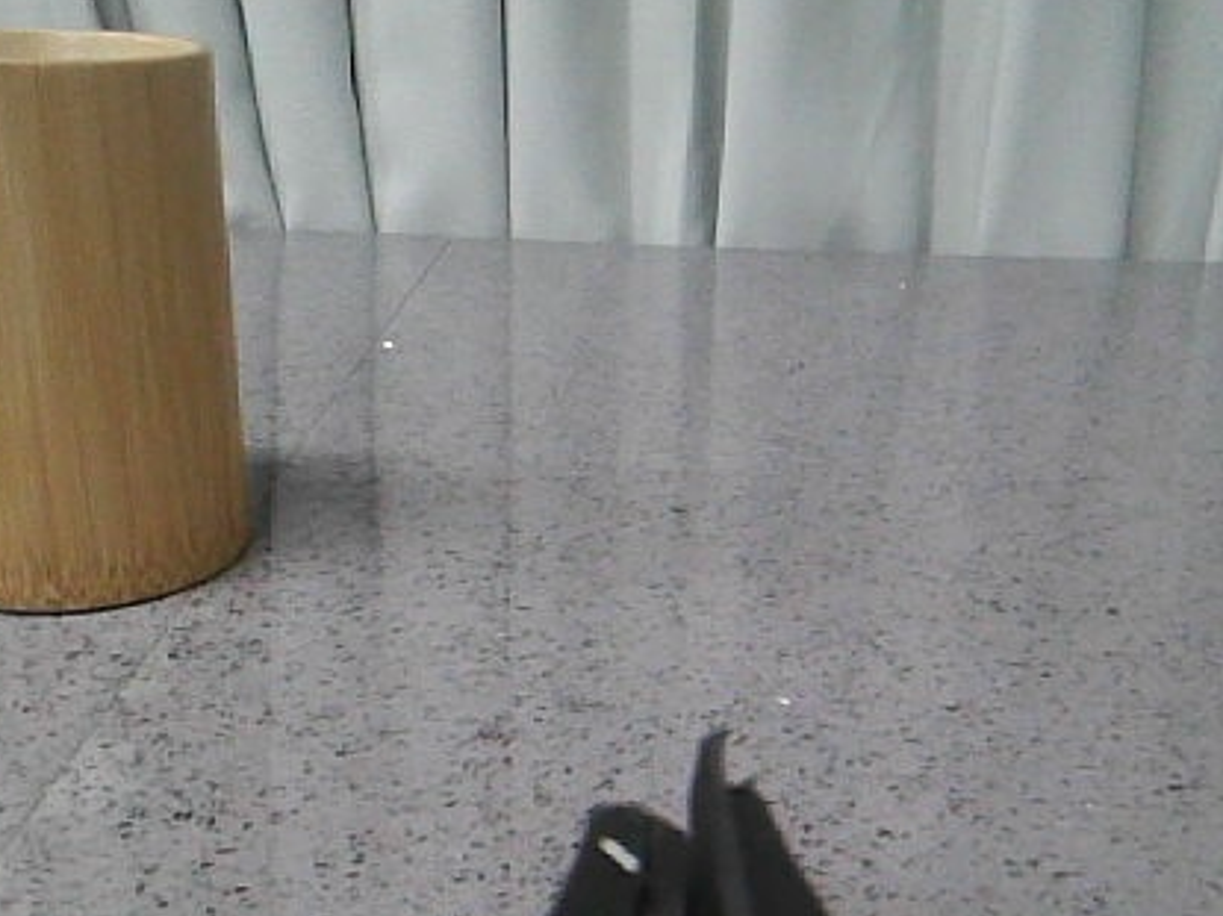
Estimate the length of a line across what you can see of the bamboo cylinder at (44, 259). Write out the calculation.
Physical size ≈ 15.0 cm
Endpoints: (24, 30), (76, 608)
Apparent size = √((76 − 24)² + (608 − 30)²) = 580 px
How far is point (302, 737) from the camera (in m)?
0.31
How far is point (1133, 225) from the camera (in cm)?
75.3
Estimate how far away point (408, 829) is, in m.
0.28
